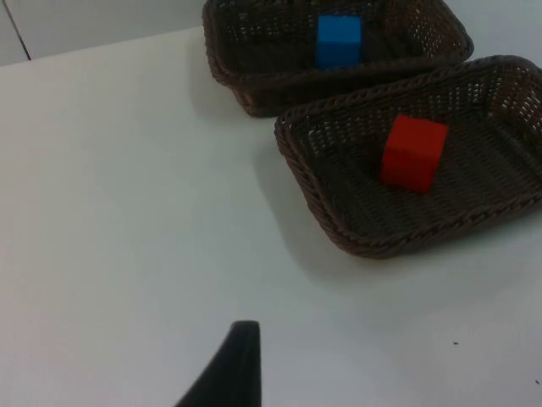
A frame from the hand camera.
The physical width of the solid red cube at (415, 144) comes out to 5cm.
Of the plain bright blue cube at (340, 31) and the solid red cube at (415, 144), the one farther from the camera is the plain bright blue cube.
